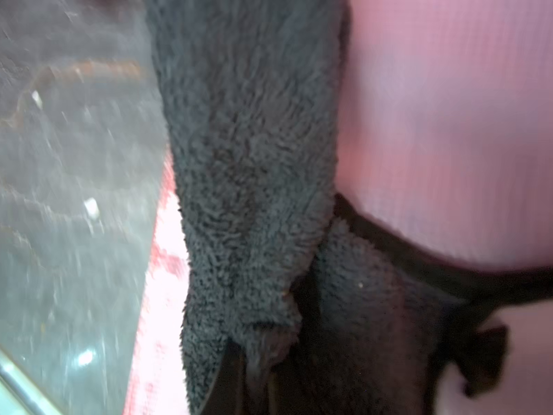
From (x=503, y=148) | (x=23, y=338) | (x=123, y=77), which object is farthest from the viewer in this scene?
(x=23, y=338)

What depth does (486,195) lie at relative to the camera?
0.301 ft

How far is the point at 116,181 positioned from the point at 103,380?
4.24 inches

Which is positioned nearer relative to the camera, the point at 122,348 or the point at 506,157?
the point at 506,157

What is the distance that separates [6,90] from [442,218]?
0.263m

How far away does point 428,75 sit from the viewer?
3.54 inches

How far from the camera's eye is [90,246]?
127mm

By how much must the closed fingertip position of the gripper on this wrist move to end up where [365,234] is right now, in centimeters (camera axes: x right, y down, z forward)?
(4.4, -3.9, 0.6)

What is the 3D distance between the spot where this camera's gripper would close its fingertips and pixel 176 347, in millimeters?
52

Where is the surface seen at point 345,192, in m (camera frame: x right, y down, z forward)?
(0.029, -0.006, 0.102)

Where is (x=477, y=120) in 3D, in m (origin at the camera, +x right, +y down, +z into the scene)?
(0.070, -0.028, 0.088)

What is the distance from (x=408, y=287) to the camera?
0.324 feet

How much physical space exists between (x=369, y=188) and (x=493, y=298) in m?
0.057

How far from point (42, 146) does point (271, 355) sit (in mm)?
178

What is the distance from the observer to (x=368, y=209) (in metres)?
0.101

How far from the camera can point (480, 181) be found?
9.1cm

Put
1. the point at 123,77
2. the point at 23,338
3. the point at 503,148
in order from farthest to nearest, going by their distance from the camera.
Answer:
the point at 23,338, the point at 123,77, the point at 503,148

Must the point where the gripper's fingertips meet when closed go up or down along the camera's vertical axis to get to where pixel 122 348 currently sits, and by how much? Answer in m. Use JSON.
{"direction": "down", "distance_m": 0.023}

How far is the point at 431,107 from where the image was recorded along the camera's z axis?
0.298 ft

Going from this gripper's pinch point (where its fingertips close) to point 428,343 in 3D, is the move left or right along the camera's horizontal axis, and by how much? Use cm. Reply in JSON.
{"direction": "right", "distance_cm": 6.9}

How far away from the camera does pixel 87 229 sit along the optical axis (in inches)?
5.03

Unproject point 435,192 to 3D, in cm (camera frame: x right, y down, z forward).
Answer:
(6.1, -0.5, 9.6)

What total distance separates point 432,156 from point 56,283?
0.210 metres

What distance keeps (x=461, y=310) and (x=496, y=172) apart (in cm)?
5.0

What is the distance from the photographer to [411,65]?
9.1 cm

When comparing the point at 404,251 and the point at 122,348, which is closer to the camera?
the point at 404,251
